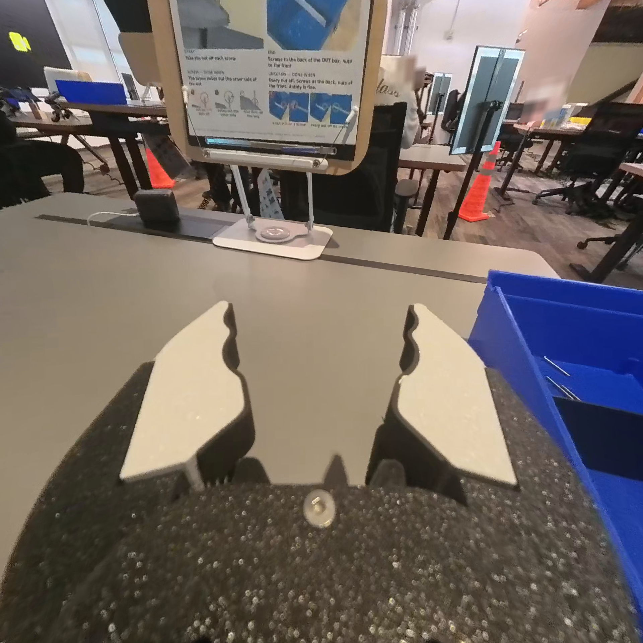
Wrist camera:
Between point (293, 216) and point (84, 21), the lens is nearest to point (293, 216).
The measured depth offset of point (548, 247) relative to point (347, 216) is 1.27 metres.
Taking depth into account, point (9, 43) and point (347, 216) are 4.60 metres apart.
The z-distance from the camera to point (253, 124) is 0.43 metres.
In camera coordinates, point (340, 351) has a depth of 0.33 metres.
